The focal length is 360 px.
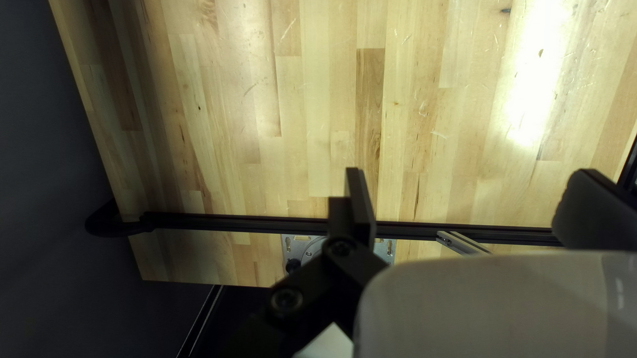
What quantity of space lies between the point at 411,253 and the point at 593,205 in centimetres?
46.3

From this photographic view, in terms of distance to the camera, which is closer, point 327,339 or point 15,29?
point 327,339

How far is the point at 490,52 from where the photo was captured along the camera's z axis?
0.429 meters

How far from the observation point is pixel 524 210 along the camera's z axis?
0.520 metres

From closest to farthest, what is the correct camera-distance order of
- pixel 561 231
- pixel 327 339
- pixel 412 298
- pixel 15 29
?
pixel 412 298 < pixel 561 231 < pixel 327 339 < pixel 15 29

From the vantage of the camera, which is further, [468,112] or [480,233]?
[480,233]

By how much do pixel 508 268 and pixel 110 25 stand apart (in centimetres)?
55.1

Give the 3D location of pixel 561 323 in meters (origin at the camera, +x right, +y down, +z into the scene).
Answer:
(0.044, 0.026, 0.064)

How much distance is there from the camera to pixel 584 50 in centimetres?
41.5

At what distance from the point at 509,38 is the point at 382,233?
1.012 ft

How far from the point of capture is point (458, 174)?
0.507 meters

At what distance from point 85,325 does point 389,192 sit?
1.765 ft

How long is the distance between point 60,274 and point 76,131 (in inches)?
8.58

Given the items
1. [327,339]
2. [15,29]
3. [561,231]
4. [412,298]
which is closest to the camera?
[412,298]

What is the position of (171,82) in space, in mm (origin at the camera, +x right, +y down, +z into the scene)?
(-206, -142, 493)

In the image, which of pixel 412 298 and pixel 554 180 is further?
pixel 554 180

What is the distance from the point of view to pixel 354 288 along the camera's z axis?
0.093 meters

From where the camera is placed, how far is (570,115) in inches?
17.75

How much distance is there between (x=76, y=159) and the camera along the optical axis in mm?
549

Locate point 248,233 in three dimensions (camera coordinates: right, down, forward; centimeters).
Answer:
(-11.9, 8.5, 59.9)

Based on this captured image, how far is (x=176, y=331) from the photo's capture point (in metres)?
0.833

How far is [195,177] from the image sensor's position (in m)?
0.561

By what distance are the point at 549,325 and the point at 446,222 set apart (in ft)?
1.663
